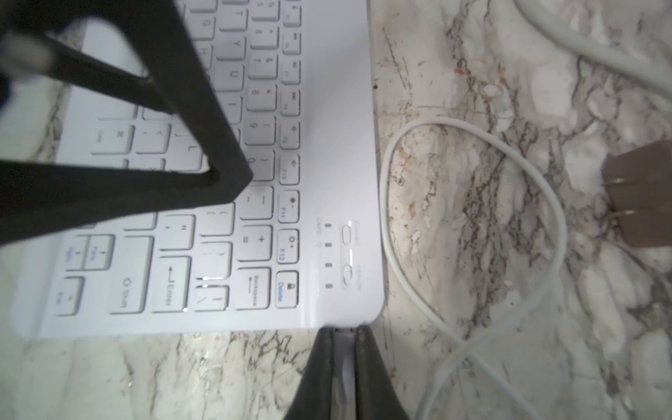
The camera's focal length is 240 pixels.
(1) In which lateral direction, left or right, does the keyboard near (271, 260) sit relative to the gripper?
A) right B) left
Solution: B
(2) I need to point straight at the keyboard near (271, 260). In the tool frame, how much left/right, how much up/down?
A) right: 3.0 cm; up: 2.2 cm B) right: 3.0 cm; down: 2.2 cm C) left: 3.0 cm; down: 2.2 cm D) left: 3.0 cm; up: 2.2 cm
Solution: D
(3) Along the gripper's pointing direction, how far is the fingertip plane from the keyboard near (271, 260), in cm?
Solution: 2.1 cm
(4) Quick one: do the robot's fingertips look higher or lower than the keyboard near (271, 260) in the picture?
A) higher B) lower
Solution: B
